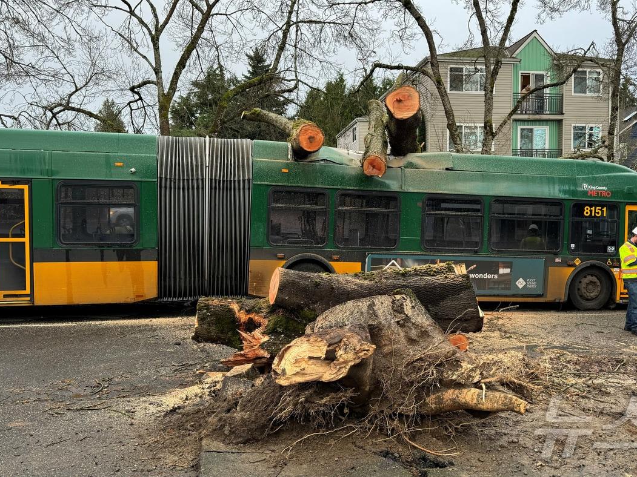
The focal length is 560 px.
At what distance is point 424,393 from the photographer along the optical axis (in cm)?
401

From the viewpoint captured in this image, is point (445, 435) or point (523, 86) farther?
point (523, 86)

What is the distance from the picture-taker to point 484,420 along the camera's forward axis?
14.4 ft

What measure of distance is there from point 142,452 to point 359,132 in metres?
35.0

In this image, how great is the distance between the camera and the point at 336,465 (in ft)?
12.4

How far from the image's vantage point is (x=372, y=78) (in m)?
19.7

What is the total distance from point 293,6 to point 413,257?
12.5 metres

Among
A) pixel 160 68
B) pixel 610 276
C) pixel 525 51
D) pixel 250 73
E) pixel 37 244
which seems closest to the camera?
pixel 37 244

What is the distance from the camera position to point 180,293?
9.36 meters

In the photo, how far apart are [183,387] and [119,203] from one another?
4.62 m

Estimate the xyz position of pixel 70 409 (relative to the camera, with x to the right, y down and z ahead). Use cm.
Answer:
(-212, 146, 496)

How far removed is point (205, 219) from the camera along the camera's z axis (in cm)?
933

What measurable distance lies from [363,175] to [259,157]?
72.0 inches

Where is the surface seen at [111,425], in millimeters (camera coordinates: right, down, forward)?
(-1636, 1489, 4579)

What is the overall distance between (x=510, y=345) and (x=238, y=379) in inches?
150

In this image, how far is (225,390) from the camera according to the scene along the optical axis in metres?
4.85

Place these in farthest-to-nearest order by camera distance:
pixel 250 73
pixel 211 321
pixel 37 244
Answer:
pixel 250 73
pixel 37 244
pixel 211 321

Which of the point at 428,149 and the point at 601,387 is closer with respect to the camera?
the point at 601,387

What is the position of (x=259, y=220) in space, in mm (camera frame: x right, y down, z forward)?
(-979, -310, 9518)

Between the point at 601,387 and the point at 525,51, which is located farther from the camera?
the point at 525,51

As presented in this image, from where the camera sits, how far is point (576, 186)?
34.2 ft

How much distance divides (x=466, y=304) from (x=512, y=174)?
19.0ft

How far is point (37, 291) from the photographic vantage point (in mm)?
8936
